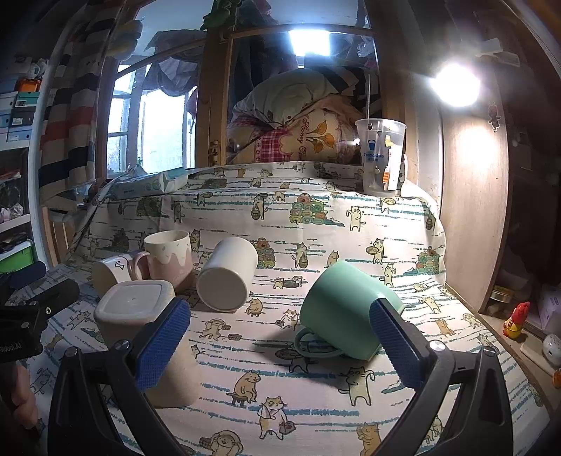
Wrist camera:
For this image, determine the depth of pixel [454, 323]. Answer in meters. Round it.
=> 0.23 meters
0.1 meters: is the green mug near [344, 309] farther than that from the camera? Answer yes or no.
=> yes
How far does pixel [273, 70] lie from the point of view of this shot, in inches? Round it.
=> 36 inches
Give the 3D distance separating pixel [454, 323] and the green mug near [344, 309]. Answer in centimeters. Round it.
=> 22 centimeters
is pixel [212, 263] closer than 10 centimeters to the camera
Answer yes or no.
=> no
